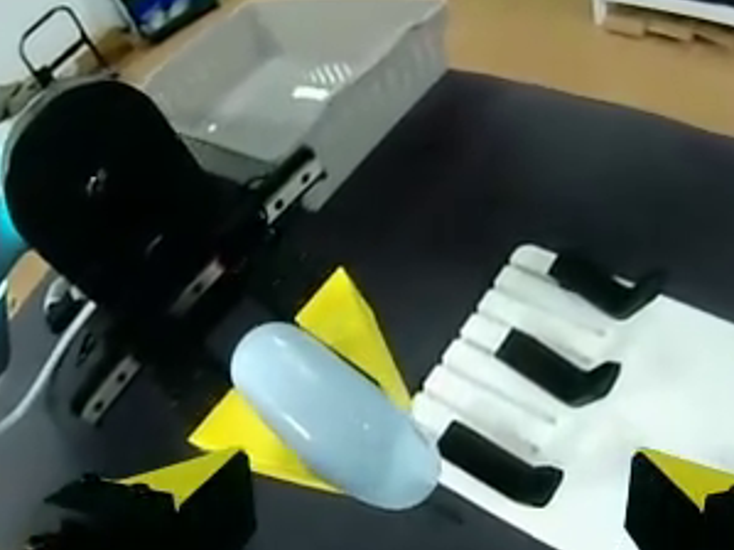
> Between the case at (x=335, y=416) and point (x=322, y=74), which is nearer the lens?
case at (x=335, y=416)
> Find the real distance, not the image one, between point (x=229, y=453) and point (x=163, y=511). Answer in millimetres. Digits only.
35
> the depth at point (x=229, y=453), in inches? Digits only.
4.3
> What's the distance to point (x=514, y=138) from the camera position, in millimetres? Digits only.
405
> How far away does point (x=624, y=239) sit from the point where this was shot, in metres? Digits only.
0.313
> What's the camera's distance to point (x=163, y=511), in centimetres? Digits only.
7.4
